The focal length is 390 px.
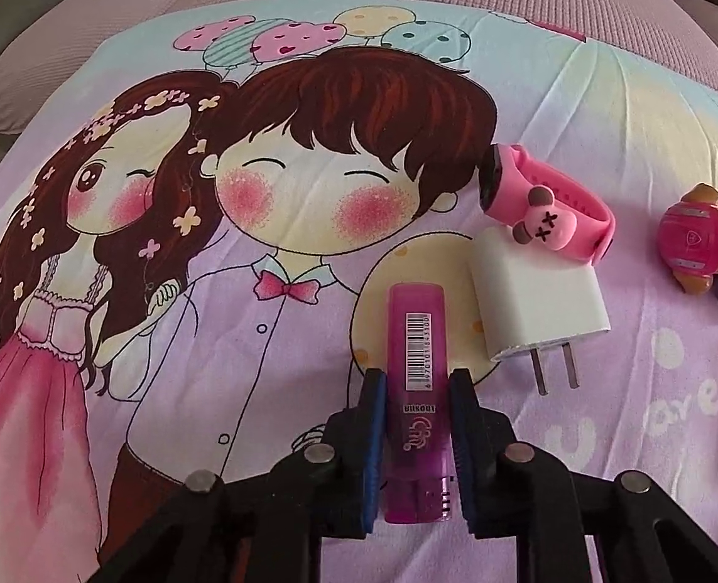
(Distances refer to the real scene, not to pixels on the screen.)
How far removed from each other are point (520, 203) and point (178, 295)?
0.132 metres

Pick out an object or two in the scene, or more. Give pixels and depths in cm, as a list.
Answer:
- white plug charger (531, 303): 11.0 cm
- cartoon bedsheet (100, 226): 16.2 cm
- purple translucent lighter (414, 327): 12.4 cm

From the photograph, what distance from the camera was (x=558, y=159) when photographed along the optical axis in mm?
157

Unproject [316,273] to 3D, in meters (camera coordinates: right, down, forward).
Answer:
(-0.016, -0.007, 0.146)

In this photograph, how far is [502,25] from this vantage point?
0.218 meters

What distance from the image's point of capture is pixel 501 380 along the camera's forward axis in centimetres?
12.4

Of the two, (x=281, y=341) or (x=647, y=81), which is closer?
(x=281, y=341)

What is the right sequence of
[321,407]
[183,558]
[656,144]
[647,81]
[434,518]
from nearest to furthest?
[183,558]
[434,518]
[321,407]
[656,144]
[647,81]

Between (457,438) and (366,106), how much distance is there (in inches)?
6.14

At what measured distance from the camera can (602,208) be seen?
11.7cm

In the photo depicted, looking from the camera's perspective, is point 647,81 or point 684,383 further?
point 647,81

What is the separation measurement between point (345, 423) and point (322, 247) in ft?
0.248

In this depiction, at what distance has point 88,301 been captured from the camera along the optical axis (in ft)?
0.483

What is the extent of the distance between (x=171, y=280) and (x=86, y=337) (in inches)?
2.01

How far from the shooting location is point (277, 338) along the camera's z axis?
13.7cm

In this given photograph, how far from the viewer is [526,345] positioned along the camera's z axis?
108mm

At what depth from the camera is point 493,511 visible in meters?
0.063

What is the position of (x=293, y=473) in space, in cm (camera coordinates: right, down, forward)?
(-1.5, 3.8, 7.4)
